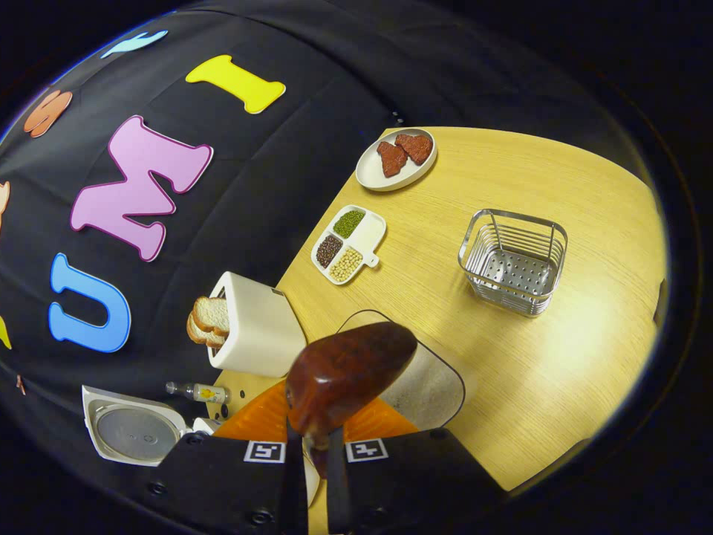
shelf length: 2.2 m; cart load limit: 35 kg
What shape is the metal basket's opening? The metal basket's opening is roughly rectangular with rounded corners.
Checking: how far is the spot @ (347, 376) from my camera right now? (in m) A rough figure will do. 0.07
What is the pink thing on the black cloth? A letter M.
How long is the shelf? 2.2 m.
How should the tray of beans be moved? Keep it level and move it slowly so the beans don't spill.
